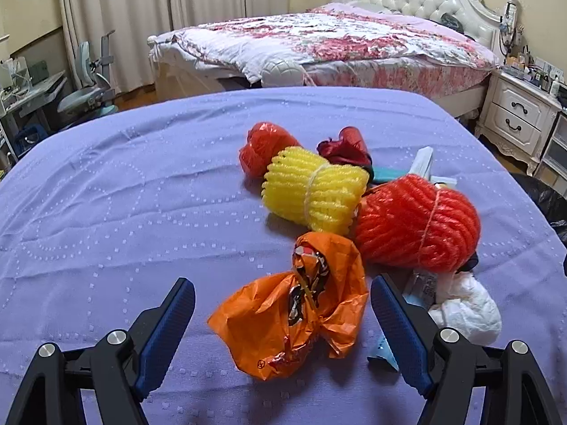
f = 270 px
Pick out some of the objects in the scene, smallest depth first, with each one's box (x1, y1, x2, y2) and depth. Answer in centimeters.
- orange plastic bag: [208, 232, 368, 381], 10.4 cm
- white crumpled plastic bag: [429, 272, 502, 346], 11.4 cm
- red foam net bundle: [355, 174, 480, 273], 13.7 cm
- yellow foam net bundle: [262, 146, 369, 236], 17.3 cm
- red foam net bundle: [239, 122, 300, 179], 21.2 cm
- office chair: [57, 30, 118, 129], 163.1 cm

